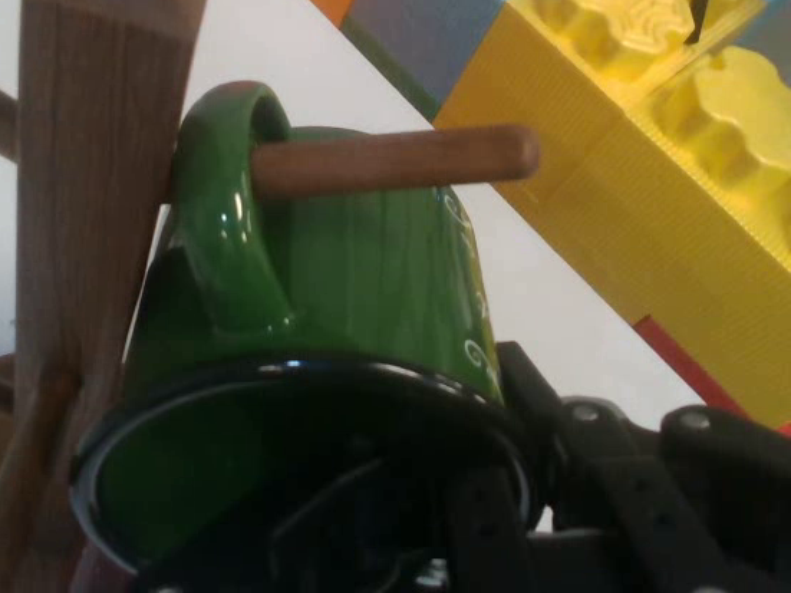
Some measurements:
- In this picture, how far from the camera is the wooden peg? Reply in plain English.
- From where the picture was taken, the wooden peg is about 136 millimetres away.
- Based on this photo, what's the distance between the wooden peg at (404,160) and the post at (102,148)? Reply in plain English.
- The distance of the wooden peg from the post is about 46 millimetres.
